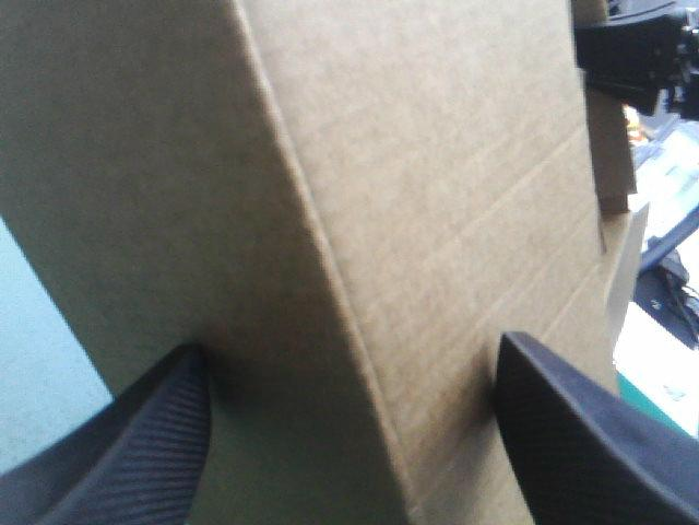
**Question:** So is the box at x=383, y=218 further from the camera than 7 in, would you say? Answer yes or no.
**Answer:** no

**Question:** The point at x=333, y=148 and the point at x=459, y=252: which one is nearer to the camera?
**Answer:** point at x=333, y=148

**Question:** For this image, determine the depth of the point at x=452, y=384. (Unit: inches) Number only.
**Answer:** 4.5

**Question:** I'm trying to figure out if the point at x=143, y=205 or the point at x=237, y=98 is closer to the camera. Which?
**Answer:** point at x=237, y=98

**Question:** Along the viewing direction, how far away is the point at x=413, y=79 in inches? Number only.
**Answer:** 4.2

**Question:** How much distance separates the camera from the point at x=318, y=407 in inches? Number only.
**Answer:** 4.0

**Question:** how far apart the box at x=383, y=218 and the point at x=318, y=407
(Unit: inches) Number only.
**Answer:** 1.5

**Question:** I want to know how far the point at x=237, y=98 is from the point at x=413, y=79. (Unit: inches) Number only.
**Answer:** 1.6

